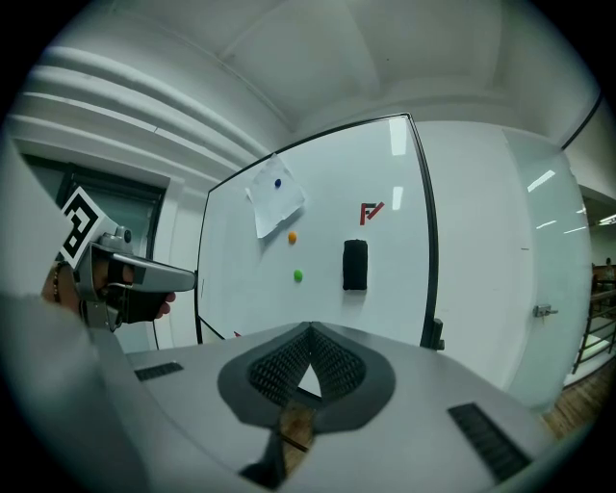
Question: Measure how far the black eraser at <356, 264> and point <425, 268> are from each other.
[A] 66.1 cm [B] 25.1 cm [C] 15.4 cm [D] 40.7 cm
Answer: [C]

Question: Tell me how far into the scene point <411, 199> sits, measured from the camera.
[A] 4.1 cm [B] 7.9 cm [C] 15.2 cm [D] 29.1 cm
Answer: [D]

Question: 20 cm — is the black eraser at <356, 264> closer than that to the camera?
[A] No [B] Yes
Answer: [A]

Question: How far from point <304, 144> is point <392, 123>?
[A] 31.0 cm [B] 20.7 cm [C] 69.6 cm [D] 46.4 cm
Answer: [A]

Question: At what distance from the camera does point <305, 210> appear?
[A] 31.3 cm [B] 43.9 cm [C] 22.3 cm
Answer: [B]

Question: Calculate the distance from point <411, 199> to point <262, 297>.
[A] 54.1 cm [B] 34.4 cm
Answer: [A]

